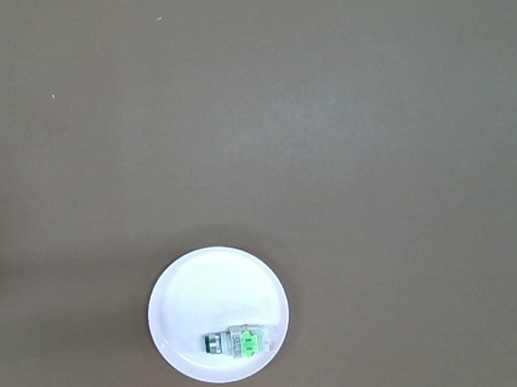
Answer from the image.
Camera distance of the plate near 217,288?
0.622 m.

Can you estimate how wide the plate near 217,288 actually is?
Somewhere near 0.184 m.

